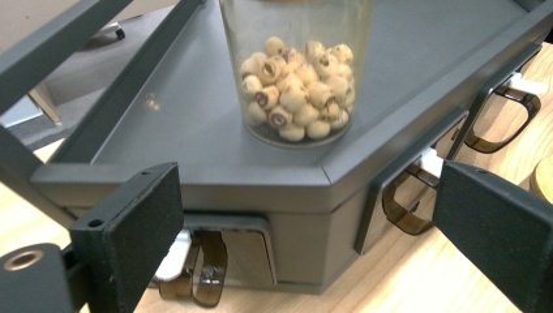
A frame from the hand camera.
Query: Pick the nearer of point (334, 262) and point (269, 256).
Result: point (269, 256)
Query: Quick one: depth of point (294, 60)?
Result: 117 mm
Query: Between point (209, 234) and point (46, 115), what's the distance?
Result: 1632 mm
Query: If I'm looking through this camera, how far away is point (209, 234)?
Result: 134 mm
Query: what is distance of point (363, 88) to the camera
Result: 182 mm
